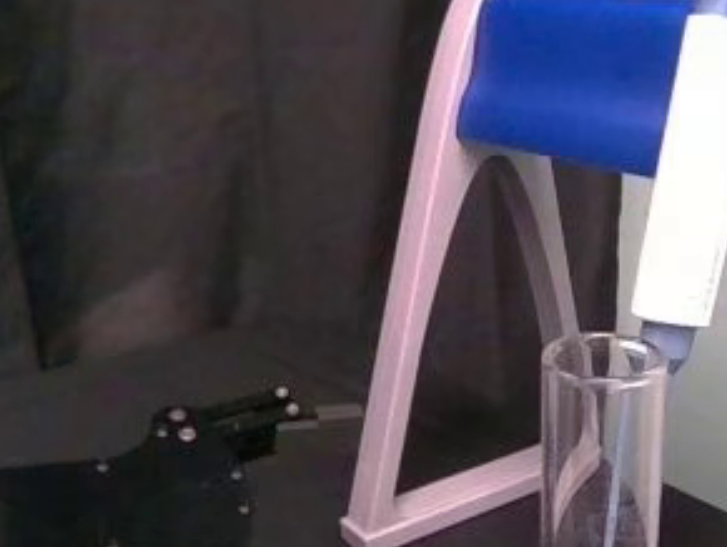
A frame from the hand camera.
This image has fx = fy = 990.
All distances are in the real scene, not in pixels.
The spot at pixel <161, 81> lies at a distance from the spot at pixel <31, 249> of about 150 mm.
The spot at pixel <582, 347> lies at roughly 133 mm from the camera.
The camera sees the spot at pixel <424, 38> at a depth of 800 mm.
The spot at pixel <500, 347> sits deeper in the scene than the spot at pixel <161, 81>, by 167 mm.
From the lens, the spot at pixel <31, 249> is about 731 mm away.
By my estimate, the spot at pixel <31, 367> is 748 mm from the camera.
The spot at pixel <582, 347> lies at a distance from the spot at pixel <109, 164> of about 651 mm.
